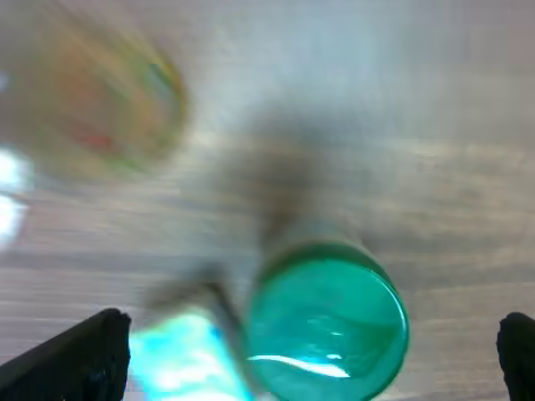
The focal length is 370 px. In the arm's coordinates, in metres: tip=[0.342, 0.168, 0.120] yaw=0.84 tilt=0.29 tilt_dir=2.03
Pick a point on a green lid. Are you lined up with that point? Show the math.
Green lid: at (327, 333)
Where the gripper would land: (309, 269)
Error right in the image ≈ 0.007 m
Error up in the image ≈ -0.024 m
Image right, in the arm's axes = (cos(yaw), sin(yaw)) = (cos(0.84), sin(0.84)) = (0.667, 0.745)
Image up, in the arm's axes = (-sin(yaw), cos(yaw)) = (-0.745, 0.667)
Move = error right × image right + error up × image up = 0.007 × (0.667, 0.745) + (-0.024) × (-0.745, 0.667) = (0.023, -0.011) m
Goal = tip + move = (0.342, 0.168) + (0.023, -0.011) = (0.365, 0.157) m
Distance to move = √(0.023² + (-0.011)²) = 0.025 m
Lined up (within 0.02 m)? 0.025 ≥ 0.02, so no
